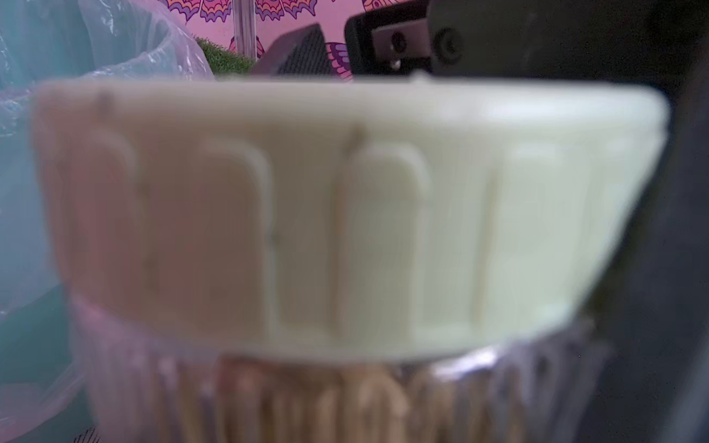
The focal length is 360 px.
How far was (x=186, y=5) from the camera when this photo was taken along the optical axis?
0.67 m

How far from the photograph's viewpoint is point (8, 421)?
201 mm

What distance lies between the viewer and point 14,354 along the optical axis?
194 millimetres

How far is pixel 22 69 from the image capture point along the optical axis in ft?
0.91

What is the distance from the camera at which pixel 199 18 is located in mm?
708

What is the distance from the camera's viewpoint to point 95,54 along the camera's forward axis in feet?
0.87

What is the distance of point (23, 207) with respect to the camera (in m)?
0.13

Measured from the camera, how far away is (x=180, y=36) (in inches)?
8.21

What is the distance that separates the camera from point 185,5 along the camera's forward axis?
0.67 meters
